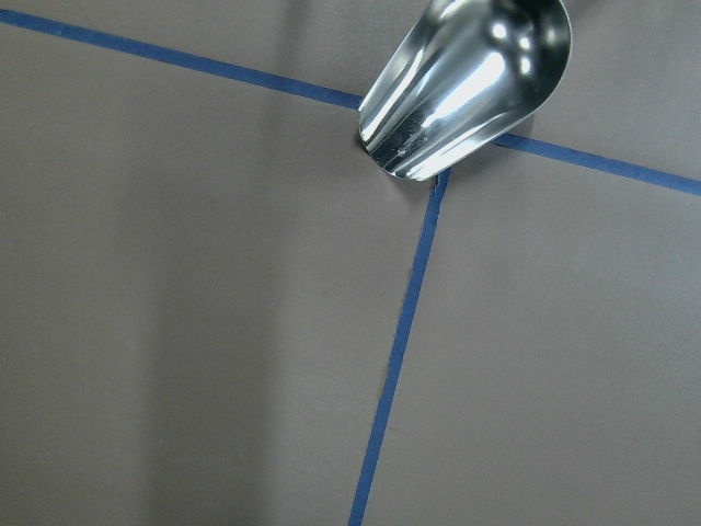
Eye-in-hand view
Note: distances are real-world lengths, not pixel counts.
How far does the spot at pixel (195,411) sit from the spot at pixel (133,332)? 7.4 centimeters
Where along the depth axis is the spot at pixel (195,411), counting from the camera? 37.5 centimeters
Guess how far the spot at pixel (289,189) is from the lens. 36.6 centimeters
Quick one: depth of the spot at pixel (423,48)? 33.7 centimeters
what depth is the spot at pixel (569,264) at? 37.4 centimeters
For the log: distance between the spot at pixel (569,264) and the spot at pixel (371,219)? 14.9 centimeters
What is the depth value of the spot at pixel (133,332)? 37.0 centimeters
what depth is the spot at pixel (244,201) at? 36.6 centimeters
